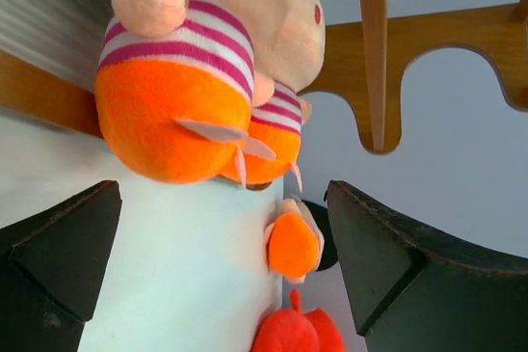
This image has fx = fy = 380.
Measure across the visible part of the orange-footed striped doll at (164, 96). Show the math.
True size: about 7.2 cm
Opposite edges: (98, 111), (254, 78)
Apparent size = sqrt((254 - 98)^2 + (111 - 78)^2) = 159 px
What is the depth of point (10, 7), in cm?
16.1
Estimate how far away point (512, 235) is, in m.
0.563
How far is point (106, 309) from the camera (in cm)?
22.4
